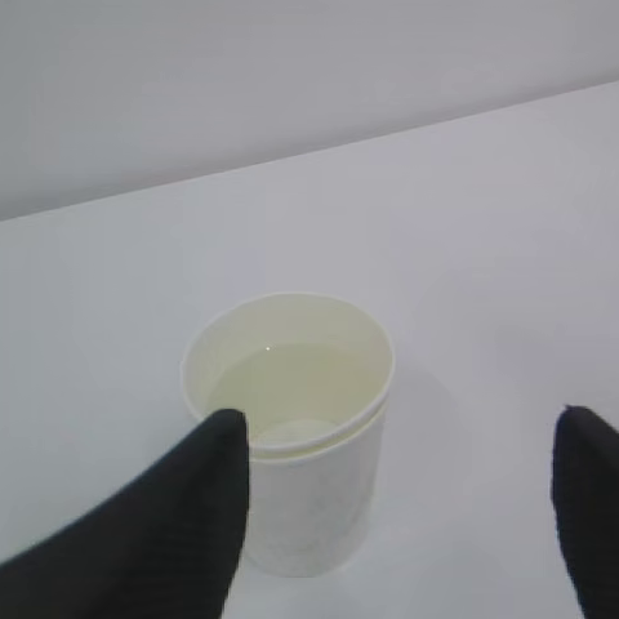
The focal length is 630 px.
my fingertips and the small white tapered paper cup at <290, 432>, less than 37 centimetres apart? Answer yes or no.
yes
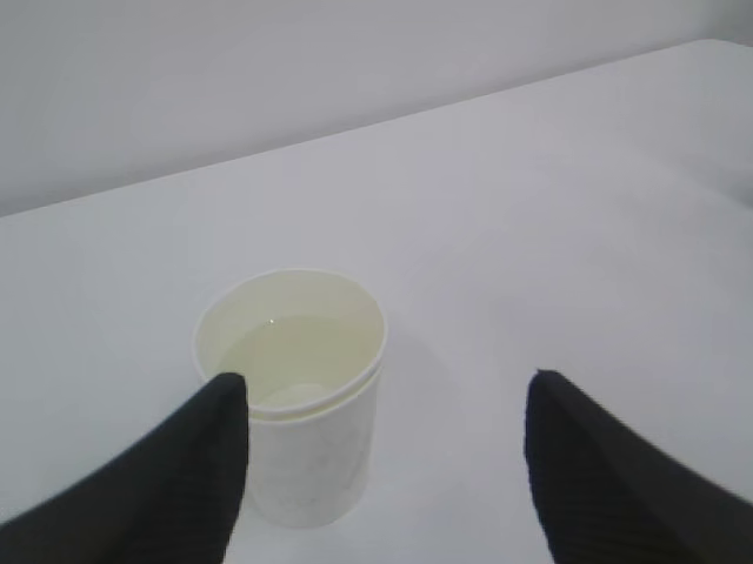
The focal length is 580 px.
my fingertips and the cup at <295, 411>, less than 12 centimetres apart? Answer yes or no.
yes
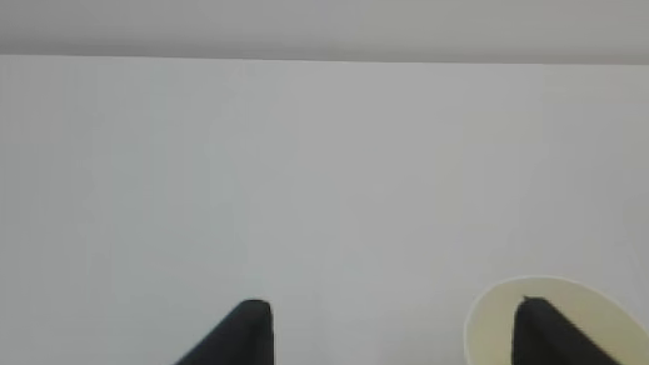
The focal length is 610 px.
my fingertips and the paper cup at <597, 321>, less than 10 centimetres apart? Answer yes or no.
no
